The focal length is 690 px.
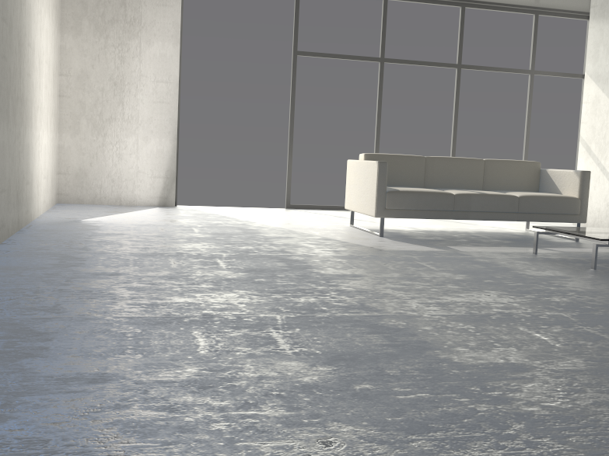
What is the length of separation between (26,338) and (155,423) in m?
0.81

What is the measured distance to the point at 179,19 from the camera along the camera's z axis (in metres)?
7.13

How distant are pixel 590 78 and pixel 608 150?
84 centimetres

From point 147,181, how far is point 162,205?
0.30m

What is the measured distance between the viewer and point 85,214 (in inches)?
237

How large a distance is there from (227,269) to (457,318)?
51.7 inches

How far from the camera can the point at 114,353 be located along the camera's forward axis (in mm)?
2002

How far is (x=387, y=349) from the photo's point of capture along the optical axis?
2.20 meters

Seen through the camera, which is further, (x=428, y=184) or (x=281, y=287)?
(x=428, y=184)

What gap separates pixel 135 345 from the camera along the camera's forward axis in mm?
2099

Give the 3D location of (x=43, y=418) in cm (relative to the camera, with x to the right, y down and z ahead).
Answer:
(-57, 42, 151)

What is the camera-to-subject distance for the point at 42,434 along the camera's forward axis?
4.66 feet

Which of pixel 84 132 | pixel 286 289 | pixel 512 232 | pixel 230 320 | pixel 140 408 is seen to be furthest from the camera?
pixel 84 132

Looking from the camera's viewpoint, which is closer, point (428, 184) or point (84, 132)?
point (428, 184)

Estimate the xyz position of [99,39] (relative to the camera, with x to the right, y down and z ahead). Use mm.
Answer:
(-2094, -1927, 6964)

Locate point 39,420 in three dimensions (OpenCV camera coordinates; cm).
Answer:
(-57, 42, 149)

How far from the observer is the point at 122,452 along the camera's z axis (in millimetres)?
1359

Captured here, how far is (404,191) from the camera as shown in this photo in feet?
17.7

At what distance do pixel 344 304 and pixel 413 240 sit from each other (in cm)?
253

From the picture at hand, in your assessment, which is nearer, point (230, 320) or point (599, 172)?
point (230, 320)

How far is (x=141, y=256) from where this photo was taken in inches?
151

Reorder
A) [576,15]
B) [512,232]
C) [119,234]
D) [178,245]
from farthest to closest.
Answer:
[576,15]
[512,232]
[119,234]
[178,245]

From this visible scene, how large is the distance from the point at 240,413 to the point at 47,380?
0.53 m
